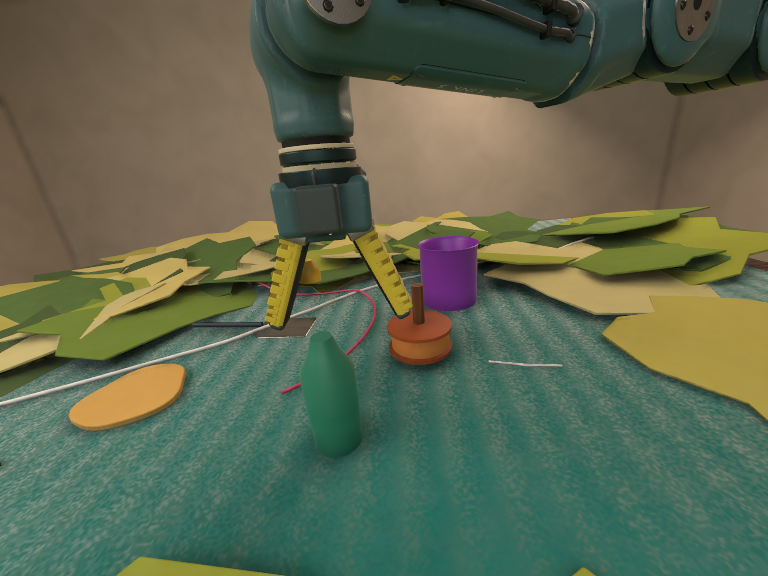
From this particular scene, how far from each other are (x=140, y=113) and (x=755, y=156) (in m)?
4.997

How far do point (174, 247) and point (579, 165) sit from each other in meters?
3.461

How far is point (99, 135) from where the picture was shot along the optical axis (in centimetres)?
291.9

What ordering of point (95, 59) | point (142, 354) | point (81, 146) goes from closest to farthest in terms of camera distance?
point (142, 354) < point (95, 59) < point (81, 146)

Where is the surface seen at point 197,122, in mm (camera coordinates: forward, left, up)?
(2909, 1673, 1485)

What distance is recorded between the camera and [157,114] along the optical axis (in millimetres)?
2876

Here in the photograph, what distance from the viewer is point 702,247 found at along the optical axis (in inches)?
35.08

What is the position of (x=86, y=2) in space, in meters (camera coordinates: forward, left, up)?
(2.584, 2.371, 2.275)

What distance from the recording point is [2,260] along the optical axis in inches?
105.81

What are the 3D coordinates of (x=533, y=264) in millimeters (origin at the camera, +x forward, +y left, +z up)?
(837, -386, 61)

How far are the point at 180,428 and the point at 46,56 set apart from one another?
13.089 feet

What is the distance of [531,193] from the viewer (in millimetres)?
3230

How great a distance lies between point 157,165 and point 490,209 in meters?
3.215

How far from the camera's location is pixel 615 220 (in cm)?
124.7

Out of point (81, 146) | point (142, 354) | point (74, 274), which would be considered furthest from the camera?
point (81, 146)

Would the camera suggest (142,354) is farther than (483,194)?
No

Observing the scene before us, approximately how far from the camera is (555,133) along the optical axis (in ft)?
9.982

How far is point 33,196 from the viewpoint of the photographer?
117.32 inches

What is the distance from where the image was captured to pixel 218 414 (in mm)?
477

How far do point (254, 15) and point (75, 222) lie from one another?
13.808ft

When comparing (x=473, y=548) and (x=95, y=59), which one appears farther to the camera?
(x=95, y=59)

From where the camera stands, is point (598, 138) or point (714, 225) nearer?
point (714, 225)

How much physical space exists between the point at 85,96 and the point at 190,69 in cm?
95.9
